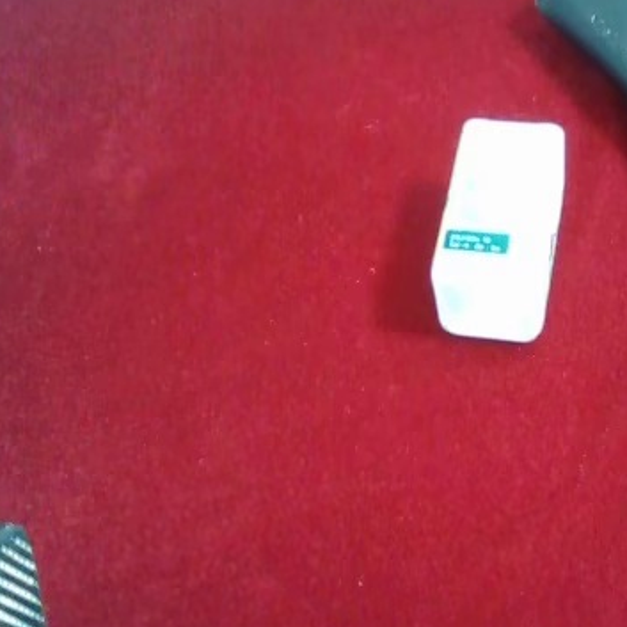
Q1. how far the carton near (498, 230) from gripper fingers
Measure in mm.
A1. 289

